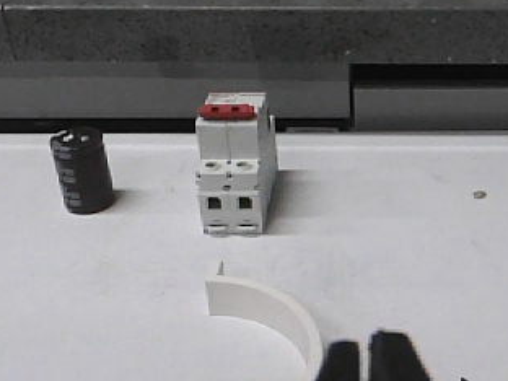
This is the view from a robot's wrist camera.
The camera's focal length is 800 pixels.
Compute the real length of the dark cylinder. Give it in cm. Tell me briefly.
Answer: At full length, the dark cylinder measures close to 5.2 cm.
